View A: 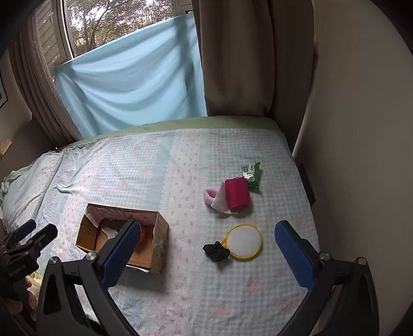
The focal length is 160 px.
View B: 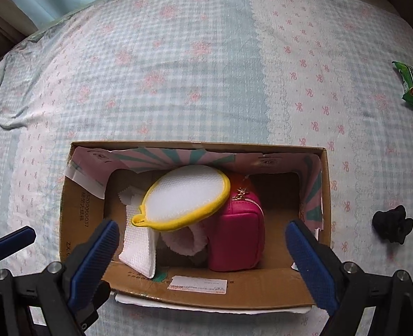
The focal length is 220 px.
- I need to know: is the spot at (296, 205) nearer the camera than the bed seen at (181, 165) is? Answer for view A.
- yes
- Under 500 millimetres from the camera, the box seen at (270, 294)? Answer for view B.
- yes
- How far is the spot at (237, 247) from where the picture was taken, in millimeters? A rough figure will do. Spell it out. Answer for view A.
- four hundred twenty-two millimetres
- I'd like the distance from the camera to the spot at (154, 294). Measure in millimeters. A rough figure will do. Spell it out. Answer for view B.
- one hundred ninety-eight millimetres
